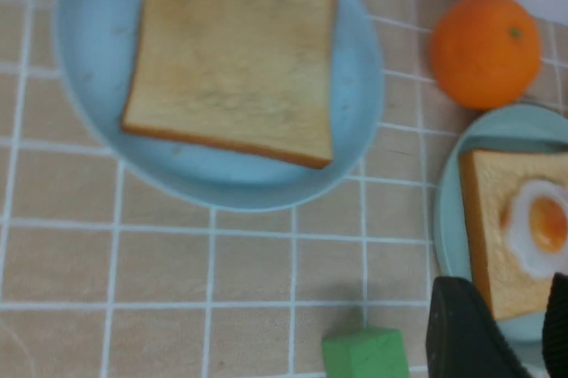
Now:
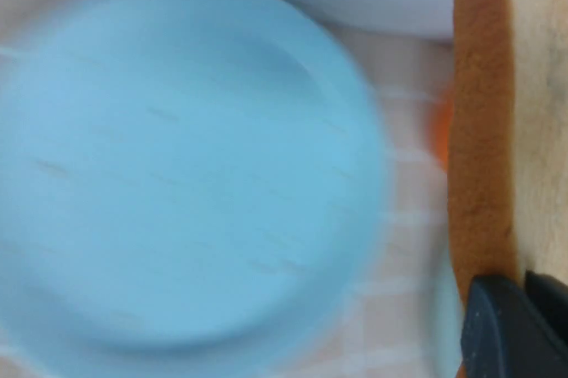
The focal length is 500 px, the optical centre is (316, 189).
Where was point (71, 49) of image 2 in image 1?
out of view
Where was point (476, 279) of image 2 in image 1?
on the gripper
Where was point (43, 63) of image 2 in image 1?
out of view
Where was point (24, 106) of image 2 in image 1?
out of view
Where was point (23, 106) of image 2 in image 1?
out of view
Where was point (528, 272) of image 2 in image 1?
on the gripper
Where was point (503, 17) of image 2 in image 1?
out of view
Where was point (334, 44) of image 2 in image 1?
out of view
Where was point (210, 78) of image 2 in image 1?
out of view
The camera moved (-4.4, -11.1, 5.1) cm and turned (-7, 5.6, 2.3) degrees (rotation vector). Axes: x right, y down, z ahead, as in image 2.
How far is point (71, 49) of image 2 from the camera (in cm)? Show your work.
Match in image 1: out of view, so can't triangulate
Depth ≈ 20.1 cm
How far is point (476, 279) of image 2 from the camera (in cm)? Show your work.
Match in image 1: it moves with the camera, so can't triangulate
Depth ≈ 10.9 cm
